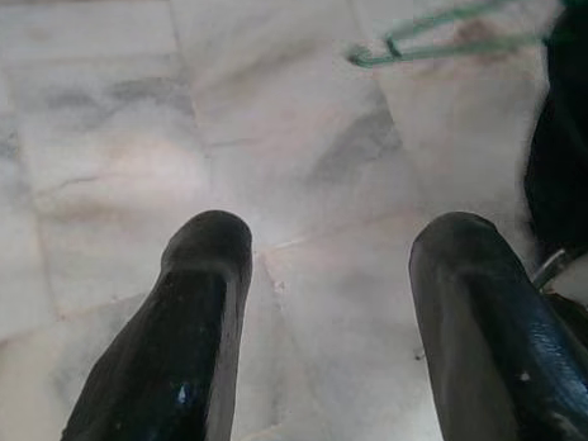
[INFO] point <102, 212> depth (mm): 761
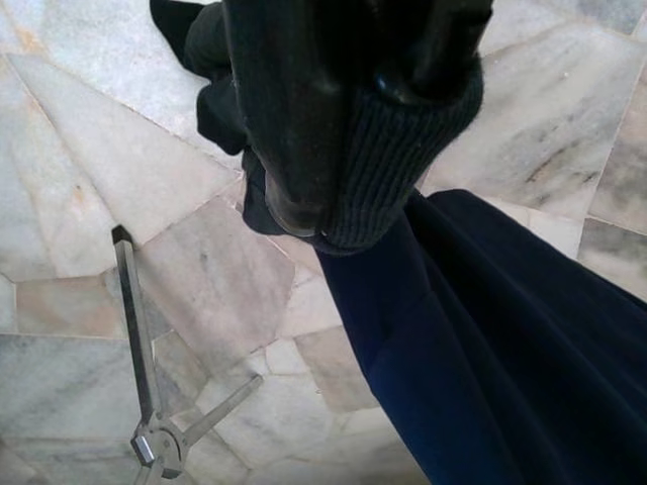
[INFO] point <89, 147> depth (mm): 645
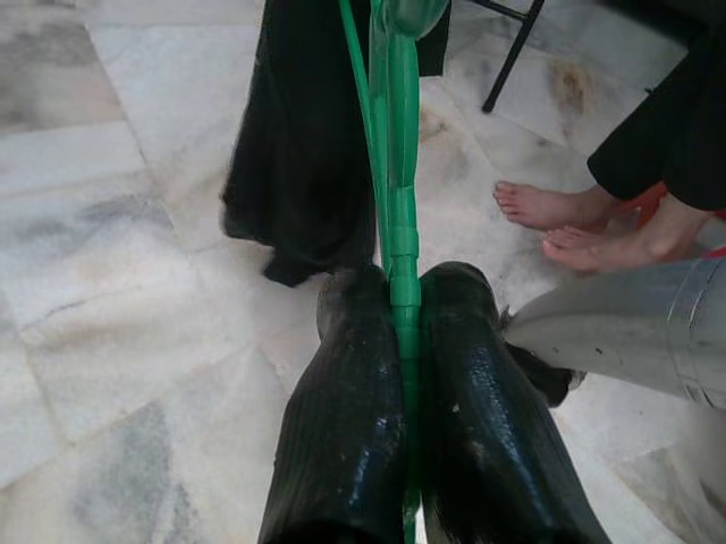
[INFO] point <630, 315> depth (mm): 297
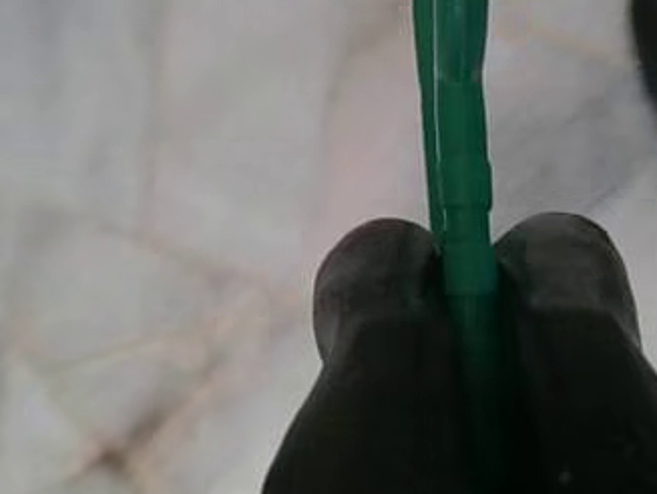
[INFO] point <31, 145> depth (mm): 700
